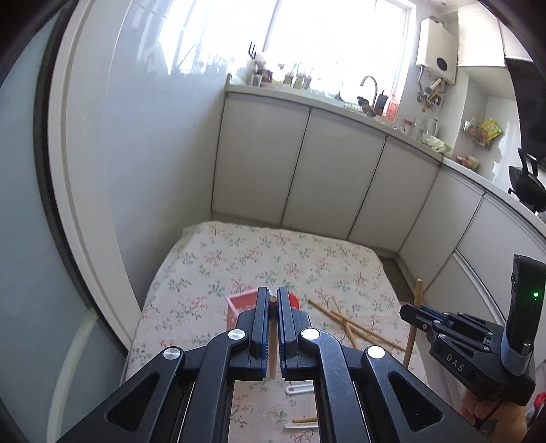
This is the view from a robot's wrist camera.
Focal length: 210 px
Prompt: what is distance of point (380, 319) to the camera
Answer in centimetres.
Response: About 45.2 cm from the camera.

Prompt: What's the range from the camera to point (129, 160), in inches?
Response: 13.9 in or so.

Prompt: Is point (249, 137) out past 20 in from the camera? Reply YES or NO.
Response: YES

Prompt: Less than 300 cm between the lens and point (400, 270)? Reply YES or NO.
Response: YES

